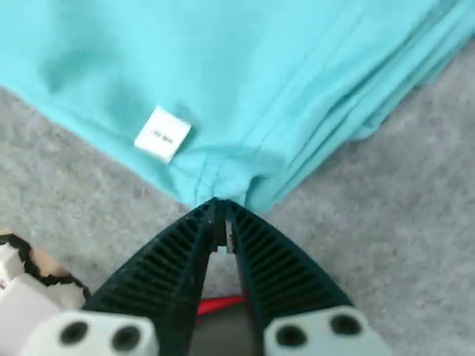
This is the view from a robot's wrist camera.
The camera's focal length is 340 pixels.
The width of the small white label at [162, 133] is 1.9 cm.
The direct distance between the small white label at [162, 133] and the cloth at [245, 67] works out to 4.8 cm.
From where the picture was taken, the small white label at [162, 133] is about 15.2 cm away.
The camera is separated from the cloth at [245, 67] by 13.3 cm.
